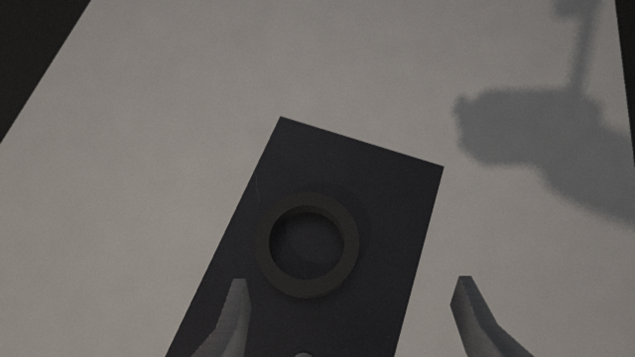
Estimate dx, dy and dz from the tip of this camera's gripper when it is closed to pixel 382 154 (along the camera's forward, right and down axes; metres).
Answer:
(0.309, 0.064, -0.068)

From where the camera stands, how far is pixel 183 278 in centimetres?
38.8

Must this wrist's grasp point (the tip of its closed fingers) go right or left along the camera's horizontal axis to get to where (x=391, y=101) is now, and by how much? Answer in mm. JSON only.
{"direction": "right", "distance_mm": 81}

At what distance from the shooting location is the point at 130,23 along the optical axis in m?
0.532

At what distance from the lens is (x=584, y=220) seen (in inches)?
15.80

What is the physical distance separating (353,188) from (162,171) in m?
0.224

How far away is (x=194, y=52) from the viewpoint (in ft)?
1.666

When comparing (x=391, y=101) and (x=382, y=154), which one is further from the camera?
(x=391, y=101)

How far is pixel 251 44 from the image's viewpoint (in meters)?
0.511

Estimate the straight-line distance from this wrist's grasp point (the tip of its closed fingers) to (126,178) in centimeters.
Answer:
38.7

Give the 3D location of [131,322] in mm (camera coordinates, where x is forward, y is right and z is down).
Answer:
(372, -185, 143)

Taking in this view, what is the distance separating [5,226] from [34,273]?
7.0cm

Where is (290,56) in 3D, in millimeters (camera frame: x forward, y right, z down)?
(501, -37, -164)

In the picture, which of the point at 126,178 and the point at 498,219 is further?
the point at 126,178

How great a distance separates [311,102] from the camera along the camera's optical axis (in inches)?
18.52

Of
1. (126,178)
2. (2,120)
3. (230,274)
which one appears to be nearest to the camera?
(230,274)

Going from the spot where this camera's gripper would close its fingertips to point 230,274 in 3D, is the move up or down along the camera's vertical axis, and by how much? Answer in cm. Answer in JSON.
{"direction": "down", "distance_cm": 6.0}

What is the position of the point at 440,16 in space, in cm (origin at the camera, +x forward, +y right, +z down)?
(52.2, 17.1, -22.7)

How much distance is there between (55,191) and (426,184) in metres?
0.424

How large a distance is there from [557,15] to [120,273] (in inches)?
25.23

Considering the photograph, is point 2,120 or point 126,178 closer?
point 126,178

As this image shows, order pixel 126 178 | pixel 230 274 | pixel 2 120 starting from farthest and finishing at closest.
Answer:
1. pixel 2 120
2. pixel 126 178
3. pixel 230 274

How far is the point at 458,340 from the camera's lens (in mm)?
358

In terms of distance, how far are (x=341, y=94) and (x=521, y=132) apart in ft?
0.722

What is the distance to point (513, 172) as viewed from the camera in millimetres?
426

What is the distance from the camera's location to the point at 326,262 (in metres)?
0.389

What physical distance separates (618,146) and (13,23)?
7.923 ft
